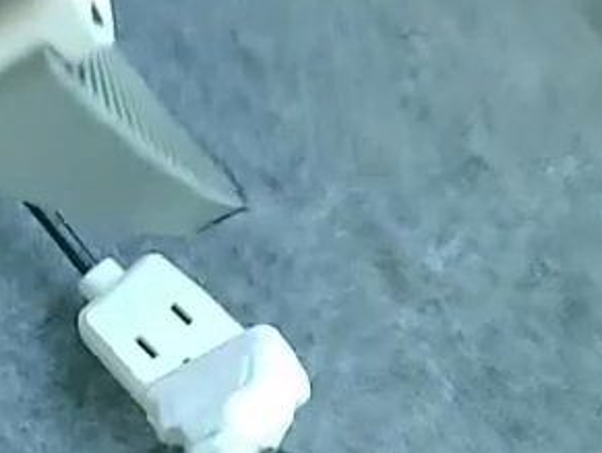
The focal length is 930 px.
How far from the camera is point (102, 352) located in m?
0.23

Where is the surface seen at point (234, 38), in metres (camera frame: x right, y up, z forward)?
(-0.019, 0.055, 0.278)

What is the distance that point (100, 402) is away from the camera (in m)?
0.24

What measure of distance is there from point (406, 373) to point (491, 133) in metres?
0.08

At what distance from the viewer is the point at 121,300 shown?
229mm

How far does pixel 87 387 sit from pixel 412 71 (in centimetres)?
13.1

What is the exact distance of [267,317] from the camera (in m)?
0.25

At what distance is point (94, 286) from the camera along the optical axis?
236 mm

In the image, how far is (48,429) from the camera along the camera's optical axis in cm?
23.3

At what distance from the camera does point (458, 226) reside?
26.5 centimetres

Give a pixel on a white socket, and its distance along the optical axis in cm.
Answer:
(133, 325), 22.6 cm

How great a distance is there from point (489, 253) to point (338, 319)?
1.88 inches

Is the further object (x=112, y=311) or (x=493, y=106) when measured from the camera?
(x=493, y=106)

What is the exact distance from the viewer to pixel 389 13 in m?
0.29

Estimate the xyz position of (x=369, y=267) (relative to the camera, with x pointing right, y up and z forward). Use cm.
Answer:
(1.9, -1.1, 25.8)

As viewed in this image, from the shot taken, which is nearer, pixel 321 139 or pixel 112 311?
pixel 112 311

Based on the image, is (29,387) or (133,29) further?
(133,29)

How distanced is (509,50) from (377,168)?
5.8 cm
